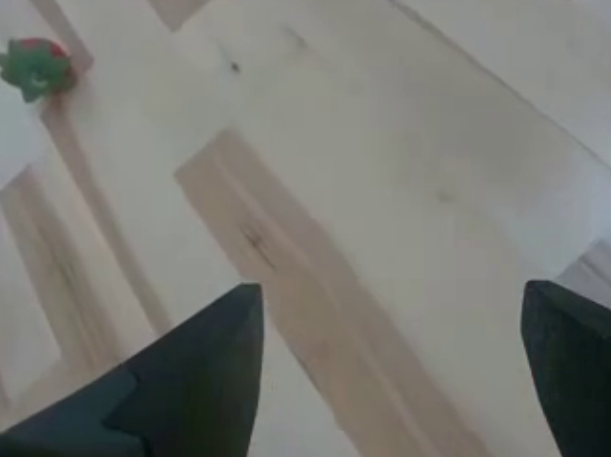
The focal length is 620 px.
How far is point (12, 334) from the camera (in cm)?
29.4
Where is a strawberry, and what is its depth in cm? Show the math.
Position in the image: (37, 63)
Edges: (3, 77), (67, 54)
Size in the image = sqrt((67 - 3)^2 + (77 - 54)^2) = 68 px
Physical size: about 3.6 cm
Depth = focal length * physical size / size in the image = 620 * 3.6 / 68 = 32.8 cm
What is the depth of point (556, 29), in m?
0.252
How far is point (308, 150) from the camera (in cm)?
27.3
